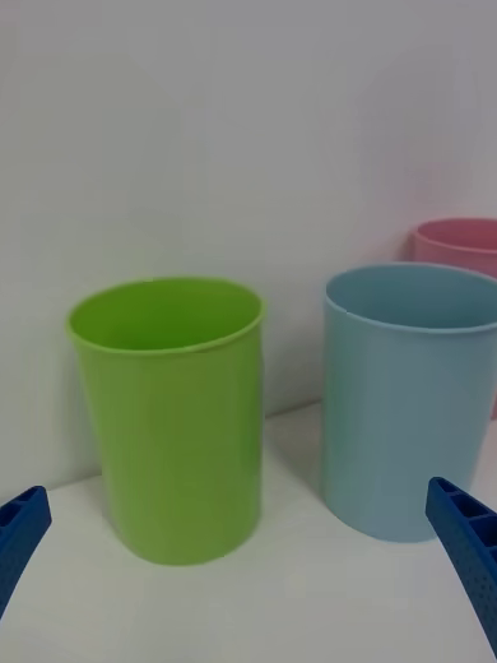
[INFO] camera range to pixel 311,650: 14.5 inches
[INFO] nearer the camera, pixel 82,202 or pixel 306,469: Pixel 82,202
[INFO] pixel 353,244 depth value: 24.3 inches
